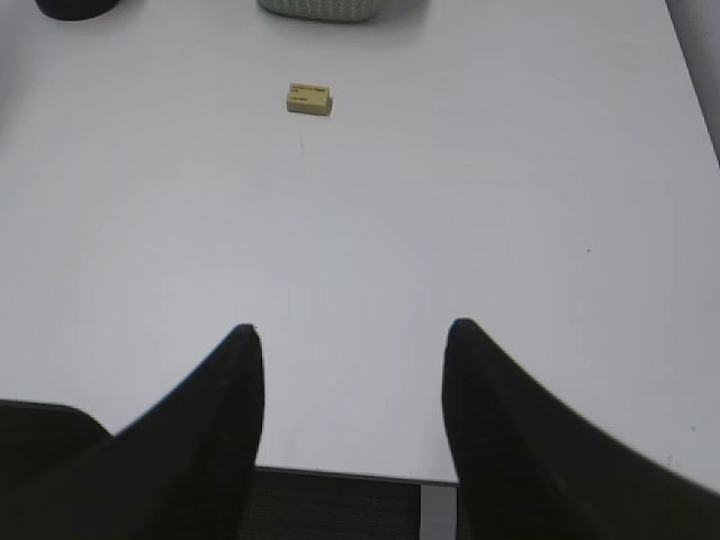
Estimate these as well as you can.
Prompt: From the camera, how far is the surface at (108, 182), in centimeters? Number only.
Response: 40.0

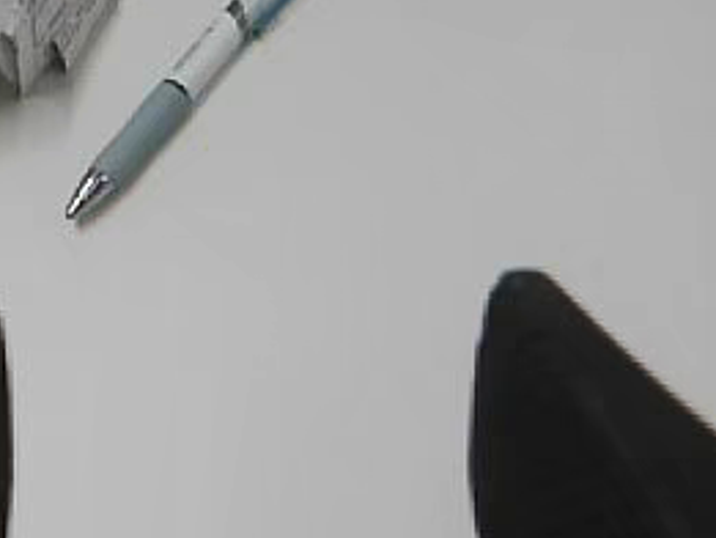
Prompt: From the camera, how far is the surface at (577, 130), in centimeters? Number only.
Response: 41.0

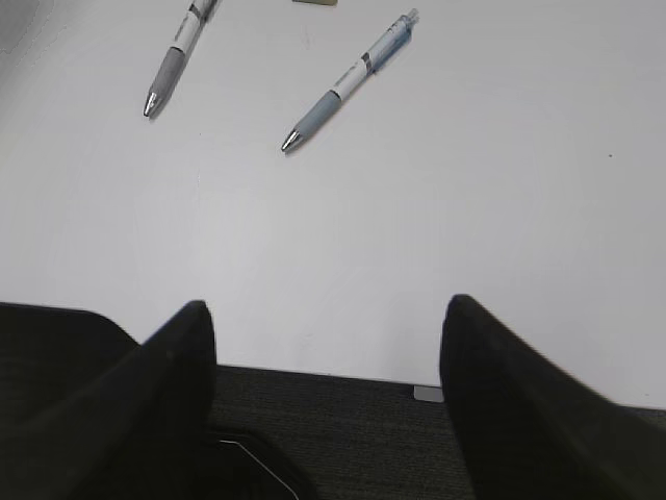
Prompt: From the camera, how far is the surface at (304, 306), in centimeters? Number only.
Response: 30.9

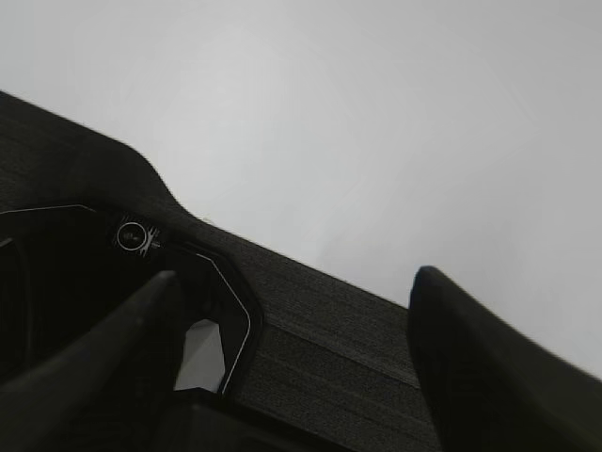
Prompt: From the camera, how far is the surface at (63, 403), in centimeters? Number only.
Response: 6.7

